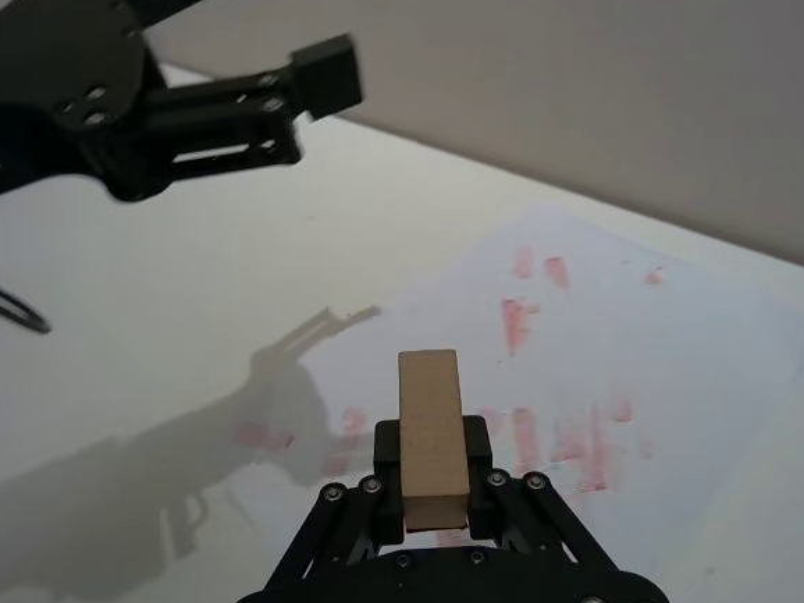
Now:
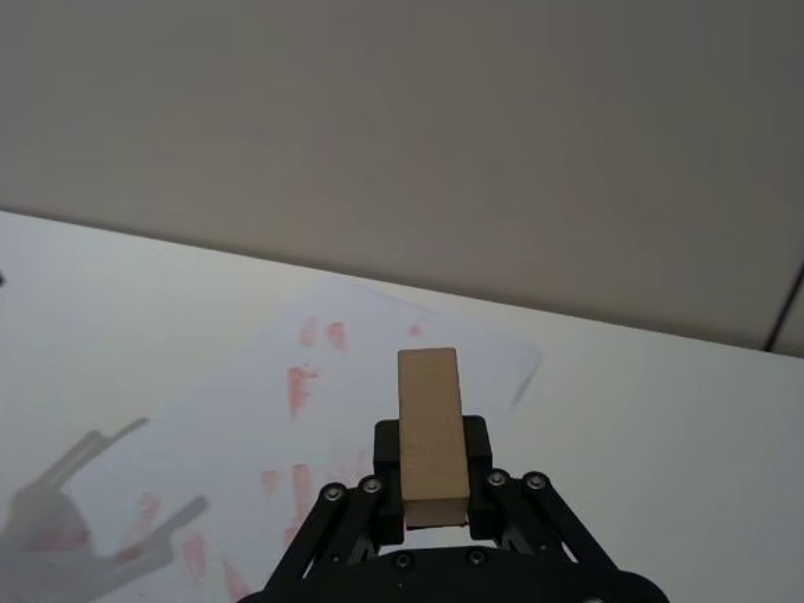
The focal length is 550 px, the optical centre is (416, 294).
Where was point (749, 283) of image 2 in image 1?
out of view
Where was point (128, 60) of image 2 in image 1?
out of view
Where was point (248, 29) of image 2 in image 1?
out of view
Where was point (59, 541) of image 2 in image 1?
[293, 414]
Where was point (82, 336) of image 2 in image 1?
[318, 220]
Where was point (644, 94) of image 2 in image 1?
out of view
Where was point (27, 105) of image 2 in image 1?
out of view
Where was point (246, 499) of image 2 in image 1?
hidden
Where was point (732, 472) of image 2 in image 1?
out of view
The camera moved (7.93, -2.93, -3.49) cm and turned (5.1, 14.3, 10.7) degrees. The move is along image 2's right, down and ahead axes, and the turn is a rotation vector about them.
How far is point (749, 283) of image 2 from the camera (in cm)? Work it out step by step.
In image 1: out of view, so can't triangulate
Depth by eye: about 33.6 cm
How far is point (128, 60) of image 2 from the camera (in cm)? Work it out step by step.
In image 1: out of view, so can't triangulate
Depth by eye: about 41.2 cm
